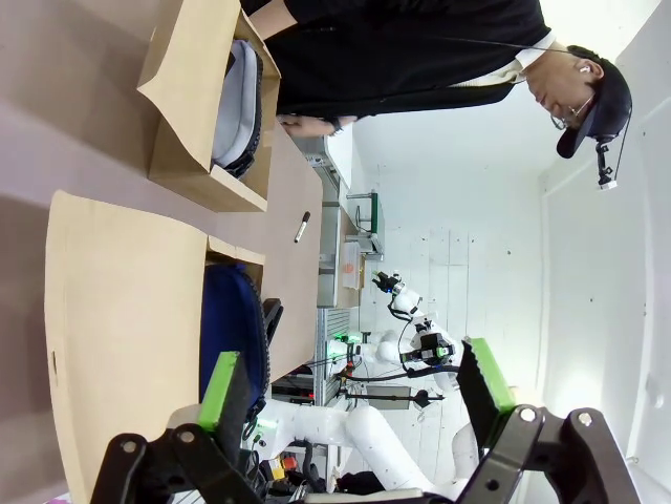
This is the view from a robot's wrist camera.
1. distance camera the point at (182, 108)
Roughly 1.0 ft.
2. distance camera the point at (312, 277)
Roughly 3.9 ft.
3. distance camera the point at (383, 146)
Roughly 11.0 ft.
4. distance camera the point at (420, 68)
Roughly 2.2 ft.
5. distance camera the point at (582, 224)
Roughly 8.8 ft.
6. distance camera the point at (142, 18)
Roughly 1.1 ft.
